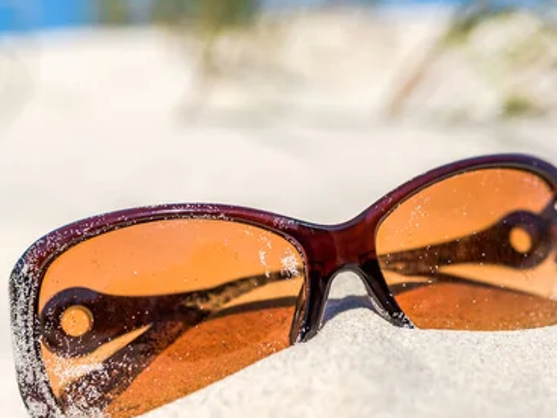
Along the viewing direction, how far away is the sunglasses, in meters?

0.29

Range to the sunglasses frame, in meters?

0.29

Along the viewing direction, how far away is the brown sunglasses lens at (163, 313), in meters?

0.29

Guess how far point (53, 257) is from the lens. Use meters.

0.28

